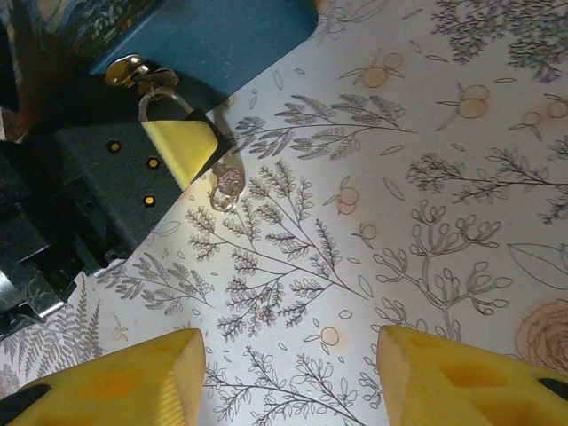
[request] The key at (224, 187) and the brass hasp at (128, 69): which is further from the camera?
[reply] The key
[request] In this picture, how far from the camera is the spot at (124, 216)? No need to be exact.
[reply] Approx. 15 cm
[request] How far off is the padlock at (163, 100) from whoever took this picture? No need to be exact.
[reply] Approx. 18 cm
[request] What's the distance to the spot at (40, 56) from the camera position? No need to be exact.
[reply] Approx. 16 cm
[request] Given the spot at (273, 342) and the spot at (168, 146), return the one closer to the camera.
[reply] The spot at (168, 146)
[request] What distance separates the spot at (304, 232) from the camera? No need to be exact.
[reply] Approx. 18 cm
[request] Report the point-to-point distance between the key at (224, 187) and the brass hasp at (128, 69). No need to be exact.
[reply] Approx. 8 cm
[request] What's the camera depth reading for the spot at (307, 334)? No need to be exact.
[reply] Approx. 18 cm
